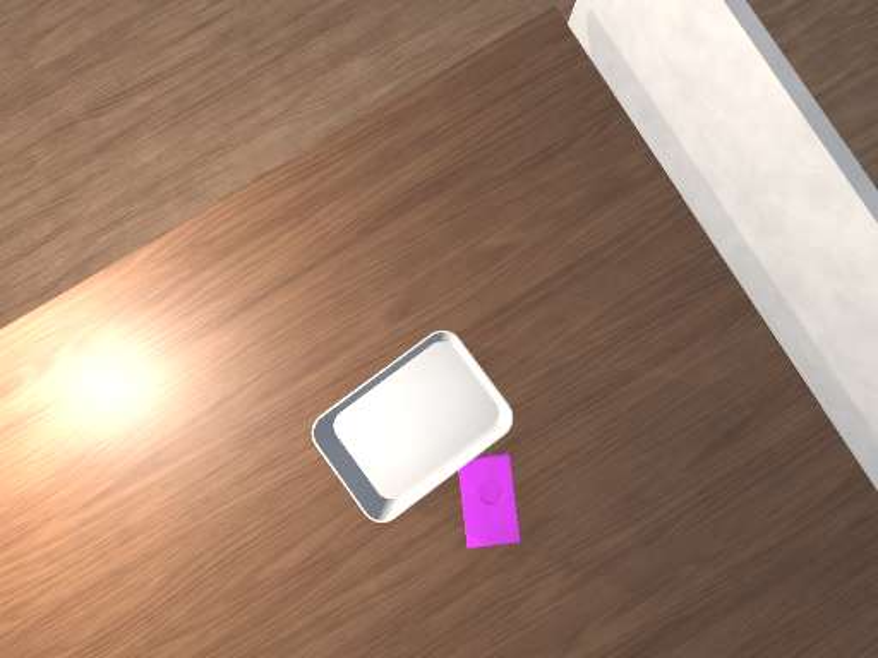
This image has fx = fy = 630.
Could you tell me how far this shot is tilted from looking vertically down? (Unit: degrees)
5 deg
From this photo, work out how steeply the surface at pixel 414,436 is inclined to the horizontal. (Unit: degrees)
0 deg
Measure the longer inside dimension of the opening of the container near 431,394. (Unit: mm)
188 mm
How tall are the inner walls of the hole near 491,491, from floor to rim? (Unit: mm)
10 mm
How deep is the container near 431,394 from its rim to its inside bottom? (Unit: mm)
132 mm
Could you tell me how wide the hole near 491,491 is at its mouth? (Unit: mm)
33 mm
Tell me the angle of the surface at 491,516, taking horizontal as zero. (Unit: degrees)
0 deg
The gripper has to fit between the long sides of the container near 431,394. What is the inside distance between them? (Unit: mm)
131 mm
